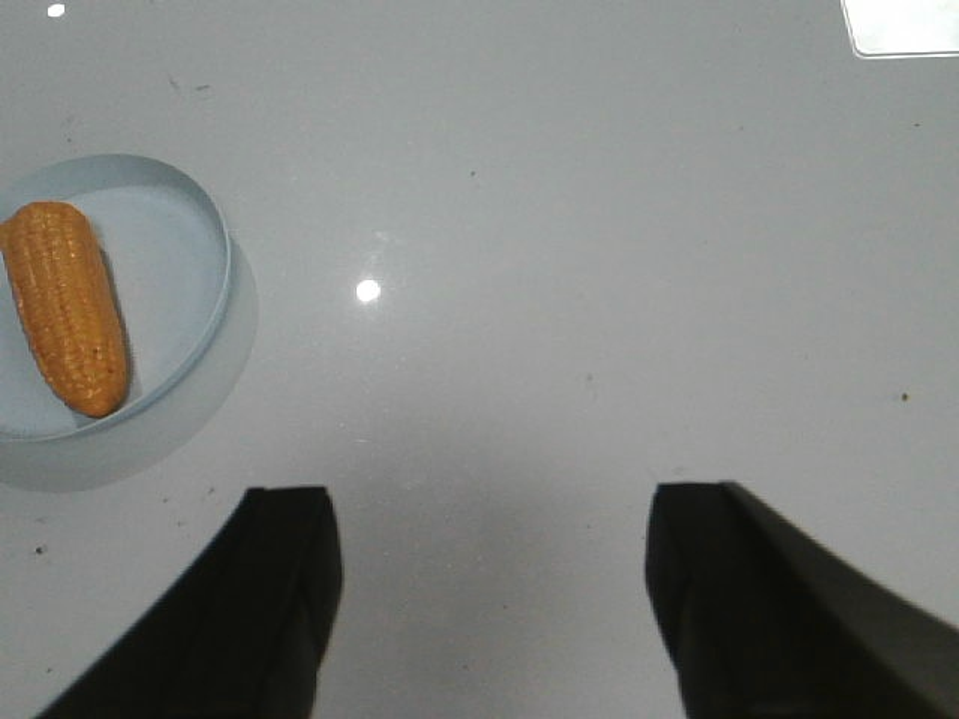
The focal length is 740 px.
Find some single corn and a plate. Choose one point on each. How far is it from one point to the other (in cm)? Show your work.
Single corn: at (63, 307), depth ≈ 38.0 cm
Plate: at (203, 285), depth ≈ 43.0 cm
Offset across the image ≈ 5.5 cm
Depth offset = 43.0 - 38.0 = 5.0 cm
Distance = √(offset across the image² + depth offset²) = √(5.5² + 5.0²) = 7.4 cm
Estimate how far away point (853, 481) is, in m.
0.348
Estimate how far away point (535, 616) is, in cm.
33.5
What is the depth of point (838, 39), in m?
0.468
